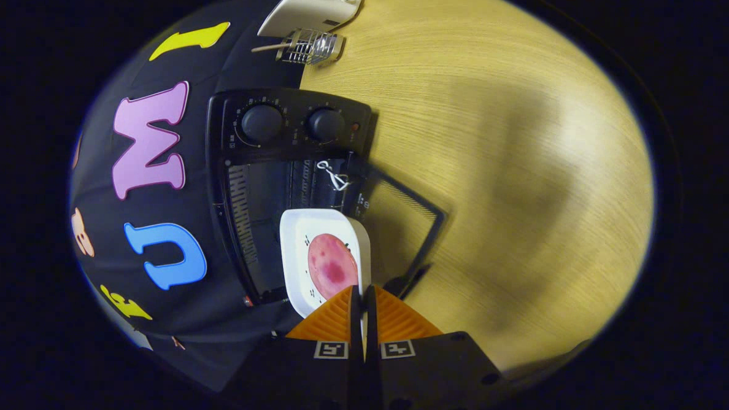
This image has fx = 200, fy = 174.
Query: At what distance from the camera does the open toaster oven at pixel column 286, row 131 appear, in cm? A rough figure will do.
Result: Roughly 16 cm from the viewpoint.
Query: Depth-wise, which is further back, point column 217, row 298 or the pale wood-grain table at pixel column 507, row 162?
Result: That would be point column 217, row 298.
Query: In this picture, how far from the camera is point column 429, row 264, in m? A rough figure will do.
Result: 0.22 m or so.
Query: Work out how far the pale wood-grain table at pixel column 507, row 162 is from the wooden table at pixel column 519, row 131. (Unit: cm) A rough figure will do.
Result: Estimated: 3 cm.
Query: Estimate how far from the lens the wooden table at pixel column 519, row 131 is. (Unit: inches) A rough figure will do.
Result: Around 5 in.
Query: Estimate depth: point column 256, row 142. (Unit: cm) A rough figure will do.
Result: It's roughly 15 cm from the lens.
